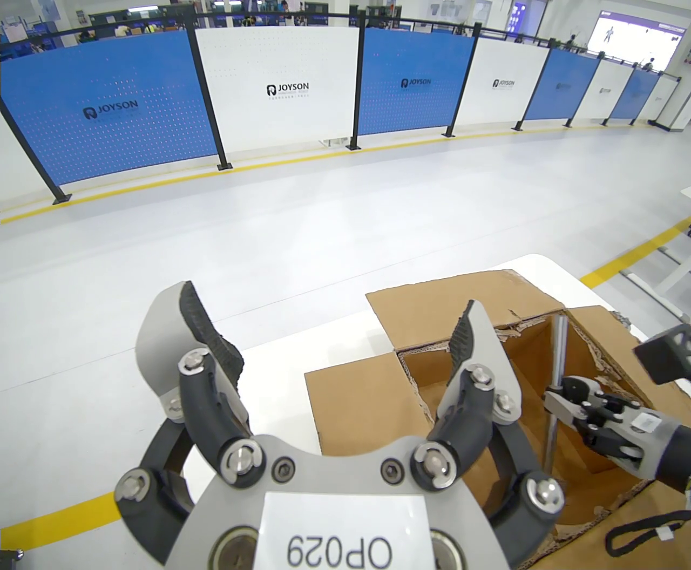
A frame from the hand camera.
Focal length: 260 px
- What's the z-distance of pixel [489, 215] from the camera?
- Roughly 2.07 metres.
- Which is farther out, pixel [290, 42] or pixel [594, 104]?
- Pixel [594, 104].
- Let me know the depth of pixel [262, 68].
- Roughly 2.03 metres.
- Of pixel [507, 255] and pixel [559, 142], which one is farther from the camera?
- Pixel [559, 142].
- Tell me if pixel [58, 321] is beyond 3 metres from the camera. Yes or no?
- No.
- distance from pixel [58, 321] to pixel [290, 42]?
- Roughly 2.54 metres.
